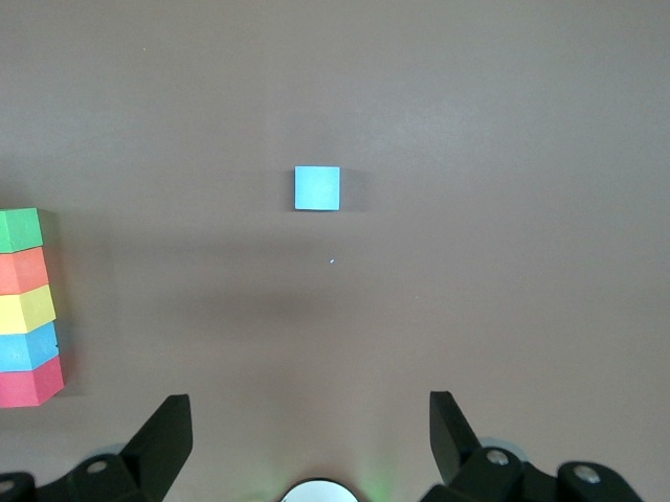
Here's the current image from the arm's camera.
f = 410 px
Prompt: Along the viewing direction, how far away is the surface at (x=248, y=326) in cm?
Response: 65.6

Prompt: Which of the surface at (x=103, y=80) and the surface at (x=223, y=440) is at the front, depth-wise?
Response: surface at (x=103, y=80)

Prompt: How far do you reckon the surface at (x=223, y=440) is from the surface at (x=103, y=80) in cm?
Response: 60.8

Prompt: which one is more distant the surface at (x=191, y=485) or the surface at (x=382, y=223)
Response: surface at (x=191, y=485)

Prompt: Taking depth into account, what's the distance between the surface at (x=561, y=240) and the surface at (x=310, y=252) in cm?
Response: 38.7

Prompt: How far away does the surface at (x=561, y=240) sit from the point where this was shot in cm?
Response: 61.9

